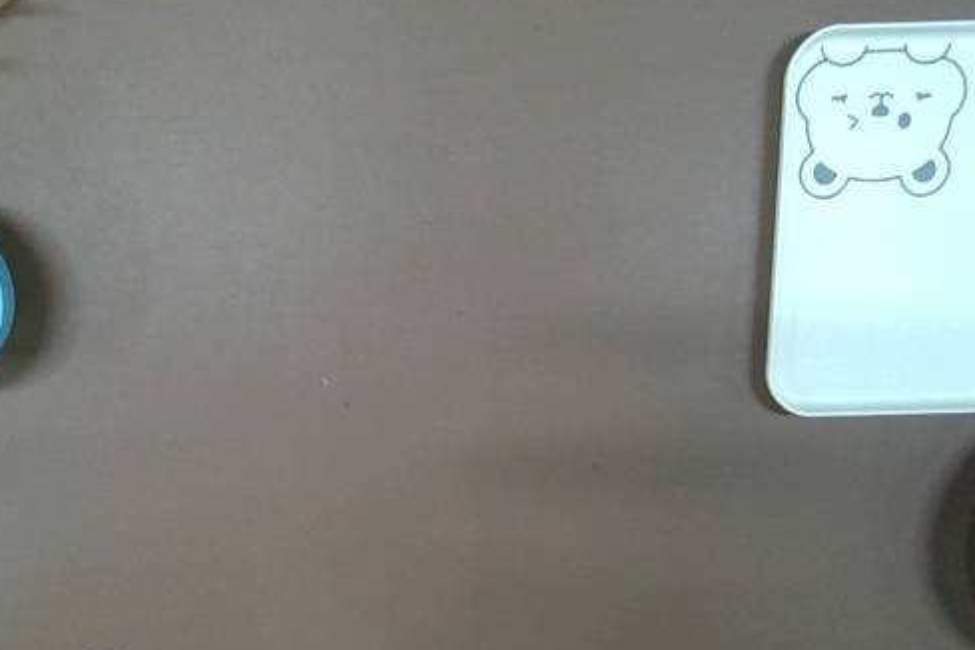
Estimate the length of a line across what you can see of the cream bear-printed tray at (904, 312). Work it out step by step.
Actual span ≈ 26.7 cm
Edge pixels: (903, 24), (903, 411)
Apparent span = 411 - 24 = 387 px
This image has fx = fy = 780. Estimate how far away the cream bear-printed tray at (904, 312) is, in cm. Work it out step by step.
Distance from the camera = focal length * actual span / apparent span = 780 * 26.7 / 387 = 53.8 cm
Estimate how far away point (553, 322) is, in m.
0.559
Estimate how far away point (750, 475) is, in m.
0.578
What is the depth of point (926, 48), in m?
0.518
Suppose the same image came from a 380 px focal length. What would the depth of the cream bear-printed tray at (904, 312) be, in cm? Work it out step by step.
Distance from the camera = focal length * actual span / apparent span = 380 * 26.7 / 387 = 26.2 cm
